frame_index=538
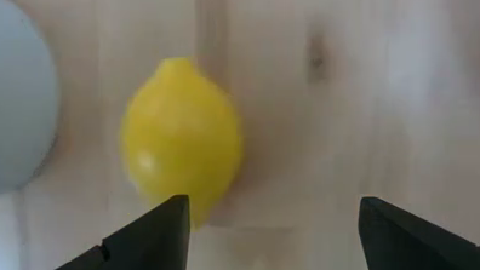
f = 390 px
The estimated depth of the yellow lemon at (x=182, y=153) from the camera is 0.143 metres.
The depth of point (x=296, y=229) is 0.178 metres.
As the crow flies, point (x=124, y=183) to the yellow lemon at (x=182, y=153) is 0.065 metres.
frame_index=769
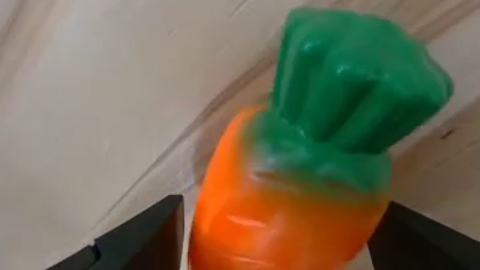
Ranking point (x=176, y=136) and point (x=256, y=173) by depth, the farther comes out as point (x=176, y=136).
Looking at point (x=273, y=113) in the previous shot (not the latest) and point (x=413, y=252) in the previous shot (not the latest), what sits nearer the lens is point (x=413, y=252) in the previous shot (not the latest).
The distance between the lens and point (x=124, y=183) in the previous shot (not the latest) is 0.194 metres.
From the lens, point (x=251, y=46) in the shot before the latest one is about 0.178 metres away.
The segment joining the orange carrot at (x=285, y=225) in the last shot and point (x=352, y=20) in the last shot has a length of 0.046 metres.
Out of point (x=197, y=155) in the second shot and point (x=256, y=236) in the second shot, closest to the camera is point (x=256, y=236) in the second shot.
